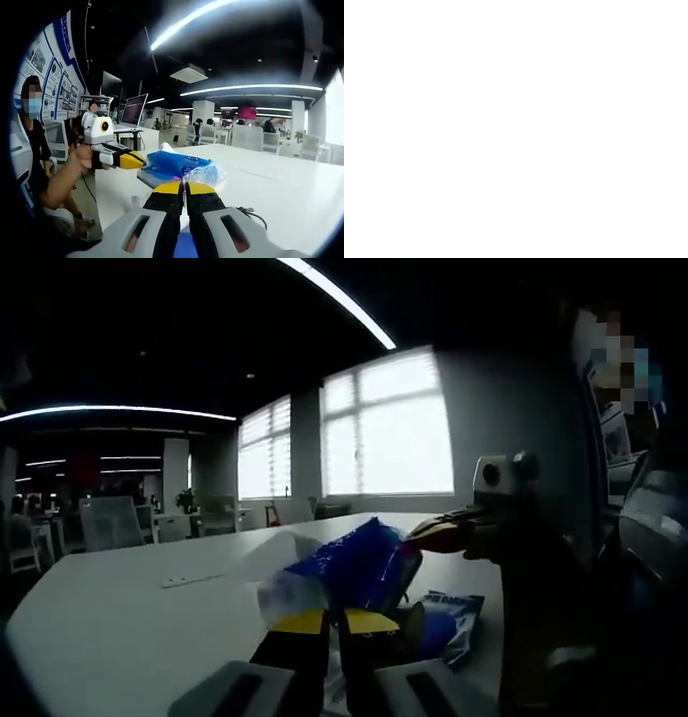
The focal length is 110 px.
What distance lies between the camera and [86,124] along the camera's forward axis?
0.667ft

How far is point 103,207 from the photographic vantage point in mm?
174

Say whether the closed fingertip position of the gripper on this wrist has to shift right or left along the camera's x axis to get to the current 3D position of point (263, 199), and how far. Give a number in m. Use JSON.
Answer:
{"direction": "right", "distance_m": 0.236}

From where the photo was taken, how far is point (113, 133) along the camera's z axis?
266mm

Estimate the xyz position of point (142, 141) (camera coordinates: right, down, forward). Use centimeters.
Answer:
(-74.5, 19.9, 202.8)

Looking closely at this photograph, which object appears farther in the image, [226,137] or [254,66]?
[226,137]

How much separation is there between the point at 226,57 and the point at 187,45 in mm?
1094

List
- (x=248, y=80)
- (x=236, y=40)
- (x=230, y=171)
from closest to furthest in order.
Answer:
(x=230, y=171) → (x=236, y=40) → (x=248, y=80)

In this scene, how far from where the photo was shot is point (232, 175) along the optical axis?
447 mm

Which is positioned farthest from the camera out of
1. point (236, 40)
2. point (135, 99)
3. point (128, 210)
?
point (236, 40)

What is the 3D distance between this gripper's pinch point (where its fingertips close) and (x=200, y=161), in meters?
0.03

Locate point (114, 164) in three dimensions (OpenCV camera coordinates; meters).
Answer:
(-0.145, 0.072, 0.204)

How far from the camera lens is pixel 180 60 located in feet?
9.46

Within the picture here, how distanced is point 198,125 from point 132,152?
11.649 ft

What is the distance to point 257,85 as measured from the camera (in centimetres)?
312.9

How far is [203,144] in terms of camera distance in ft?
11.16

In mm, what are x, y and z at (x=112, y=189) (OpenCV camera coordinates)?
(-211, 174, 262)

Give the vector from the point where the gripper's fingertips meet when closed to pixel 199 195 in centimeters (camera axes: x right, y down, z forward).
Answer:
(0.2, -0.4, -4.7)

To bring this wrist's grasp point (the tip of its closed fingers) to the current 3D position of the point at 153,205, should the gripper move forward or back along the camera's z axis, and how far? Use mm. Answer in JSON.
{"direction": "back", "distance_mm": 63}

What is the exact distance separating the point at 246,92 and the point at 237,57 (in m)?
2.19

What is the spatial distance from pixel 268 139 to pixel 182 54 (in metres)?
3.06

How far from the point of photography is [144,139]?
6.827 ft

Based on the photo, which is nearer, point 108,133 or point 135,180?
point 108,133

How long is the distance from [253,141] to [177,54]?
9.169ft

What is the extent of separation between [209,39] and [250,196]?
279.1 cm

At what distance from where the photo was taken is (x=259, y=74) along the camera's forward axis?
2763mm

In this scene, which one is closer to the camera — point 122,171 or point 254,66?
point 122,171
